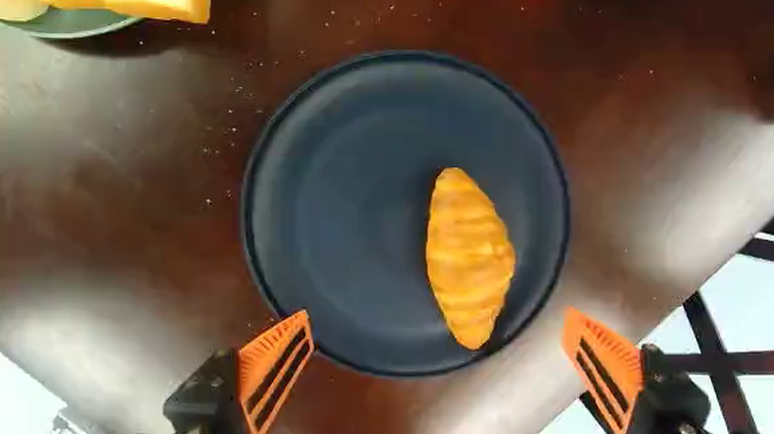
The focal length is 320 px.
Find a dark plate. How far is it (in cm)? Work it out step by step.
Location: (332, 189)
Opposite edges: (240, 214), (568, 214)
Size in the image = 568 - 240 = 328 px
Real size ~ 25.6 cm
Depth = focal length * real size / size in the image = 320 * 25.6 / 328 = 25.0 cm
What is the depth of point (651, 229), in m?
0.28
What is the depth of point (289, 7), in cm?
23.0
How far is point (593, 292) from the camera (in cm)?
29.1
